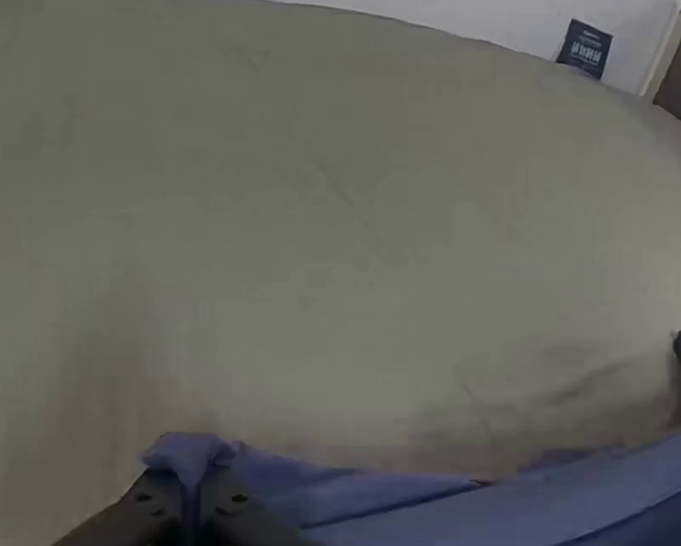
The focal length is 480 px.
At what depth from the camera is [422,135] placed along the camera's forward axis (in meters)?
0.536

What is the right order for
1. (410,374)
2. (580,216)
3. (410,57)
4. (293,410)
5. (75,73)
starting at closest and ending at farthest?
(293,410) < (410,374) < (75,73) < (580,216) < (410,57)

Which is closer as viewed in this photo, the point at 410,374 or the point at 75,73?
the point at 410,374

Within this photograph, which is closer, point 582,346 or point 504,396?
point 504,396

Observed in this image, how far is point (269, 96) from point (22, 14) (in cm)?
46.9

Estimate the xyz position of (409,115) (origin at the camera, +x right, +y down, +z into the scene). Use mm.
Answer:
(89, -185, 565)

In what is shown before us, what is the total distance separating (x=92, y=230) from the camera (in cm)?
29.5

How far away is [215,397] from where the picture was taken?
244mm

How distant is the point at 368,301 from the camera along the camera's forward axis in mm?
327

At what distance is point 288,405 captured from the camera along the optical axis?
25.5 cm

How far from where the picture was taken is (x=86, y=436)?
0.672 feet

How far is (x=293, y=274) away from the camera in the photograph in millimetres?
322

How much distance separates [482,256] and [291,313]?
0.188 m

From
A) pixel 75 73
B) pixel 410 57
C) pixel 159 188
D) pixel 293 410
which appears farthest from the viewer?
pixel 410 57

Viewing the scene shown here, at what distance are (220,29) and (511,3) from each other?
0.768 m

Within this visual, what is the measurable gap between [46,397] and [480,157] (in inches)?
19.50

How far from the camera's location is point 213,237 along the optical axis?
32.5cm

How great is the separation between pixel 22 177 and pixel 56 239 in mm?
83

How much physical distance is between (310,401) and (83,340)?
0.436 feet

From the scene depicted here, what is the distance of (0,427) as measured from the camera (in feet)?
0.621

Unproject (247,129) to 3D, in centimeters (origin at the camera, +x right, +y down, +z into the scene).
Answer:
(-8.5, -13.7, 44.1)

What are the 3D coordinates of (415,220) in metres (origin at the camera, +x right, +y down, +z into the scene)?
(0.064, -0.044, 0.409)

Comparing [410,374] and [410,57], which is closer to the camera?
[410,374]
